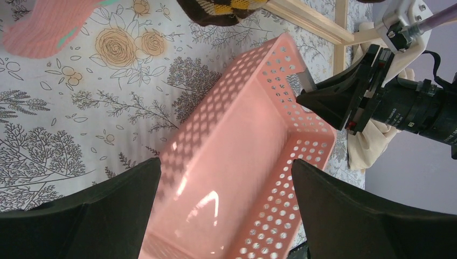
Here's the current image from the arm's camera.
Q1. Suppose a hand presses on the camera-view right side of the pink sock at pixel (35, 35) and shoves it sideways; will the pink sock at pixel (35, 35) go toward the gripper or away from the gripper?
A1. away from the gripper

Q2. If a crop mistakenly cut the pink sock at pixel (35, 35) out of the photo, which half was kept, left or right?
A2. right

